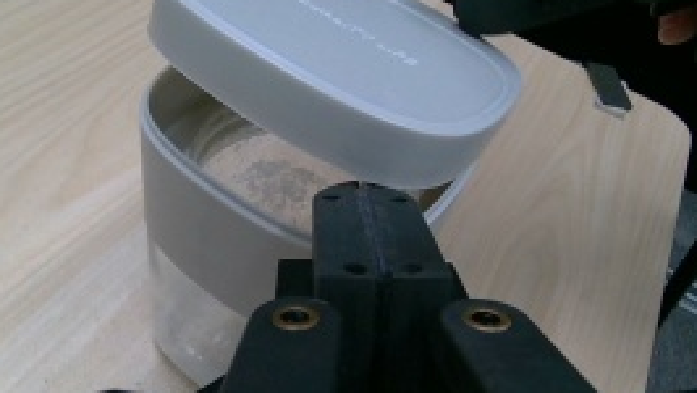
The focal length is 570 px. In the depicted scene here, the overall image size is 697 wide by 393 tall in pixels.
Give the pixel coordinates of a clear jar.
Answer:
(200, 263)

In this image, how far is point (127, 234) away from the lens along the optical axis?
8.92 inches

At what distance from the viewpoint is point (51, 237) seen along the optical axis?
0.217 m

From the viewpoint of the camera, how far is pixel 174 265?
0.142 metres

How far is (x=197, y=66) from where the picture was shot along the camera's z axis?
10.4cm

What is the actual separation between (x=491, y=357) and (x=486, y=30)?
0.118m

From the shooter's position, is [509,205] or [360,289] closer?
[360,289]

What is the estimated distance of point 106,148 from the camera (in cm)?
25.6

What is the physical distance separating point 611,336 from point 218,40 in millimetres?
222

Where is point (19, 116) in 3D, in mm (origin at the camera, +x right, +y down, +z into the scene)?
(-151, -37, 256)

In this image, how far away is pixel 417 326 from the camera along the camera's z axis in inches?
3.15

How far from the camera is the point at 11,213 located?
0.221 m

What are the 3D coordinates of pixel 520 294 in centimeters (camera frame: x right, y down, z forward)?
(7.6, 4.4, 25.4)

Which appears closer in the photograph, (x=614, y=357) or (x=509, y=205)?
(x=614, y=357)

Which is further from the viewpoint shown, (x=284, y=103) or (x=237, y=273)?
(x=237, y=273)

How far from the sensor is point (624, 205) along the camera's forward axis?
31.4 centimetres

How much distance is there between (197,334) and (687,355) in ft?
3.785

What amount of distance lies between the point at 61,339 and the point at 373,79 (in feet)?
0.495
